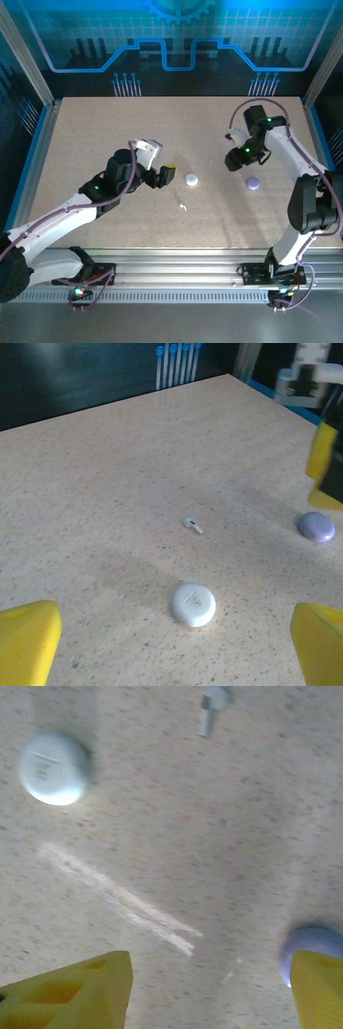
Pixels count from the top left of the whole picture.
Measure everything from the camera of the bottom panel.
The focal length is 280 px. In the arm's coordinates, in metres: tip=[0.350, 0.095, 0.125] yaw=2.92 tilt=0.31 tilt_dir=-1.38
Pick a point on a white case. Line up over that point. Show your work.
White case: at (53, 768)
Spot straight below the gripper: (229, 879)
Offset right in the picture ~ -0.118 m
Offset up in the picture ~ 0.080 m
Picture right, in the arm's axes = (cos(yaw), sin(yaw)) = (cos(2.92), sin(2.92)) = (-0.976, 0.220)
Picture up, in the arm's axes = (-sin(yaw), cos(yaw)) = (-0.220, -0.976)
Move = offset right * picture right + offset up * picture up = -0.118 * (-0.976, 0.220) + 0.080 * (-0.220, -0.976) = (0.098, -0.104) m
New position = tip + move = (0.350, 0.095) + (0.098, -0.104) = (0.448, -0.009) m
Length of the move = sqrt(0.098**2 + (-0.104)**2) = 0.143 m
Lined up already (within 0.02 m)? 0.143 >= 0.02, so no
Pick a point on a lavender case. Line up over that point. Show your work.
Lavender case: at (313, 945)
Spot straight below the gripper: (229, 879)
Offset right in the picture ~ 0.057 m
Offset up in the picture ~ -0.038 m
Picture right, in the arm's axes = (cos(yaw), sin(yaw)) = (cos(2.92), sin(2.92)) = (-0.976, 0.220)
Picture up, in the arm's axes = (-sin(yaw), cos(yaw)) = (-0.220, -0.976)
Move = offset right * picture right + offset up * picture up = 0.057 * (-0.976, 0.220) + (-0.038) * (-0.220, -0.976) = (-0.047, 0.050) m
New position = tip + move = (0.350, 0.095) + (-0.047, 0.050) = (0.303, 0.145) m
Length of the move = sqrt((-0.047)**2 + 0.050**2) = 0.069 m
Lined up already (within 0.02 m)? 0.069 >= 0.02, so no
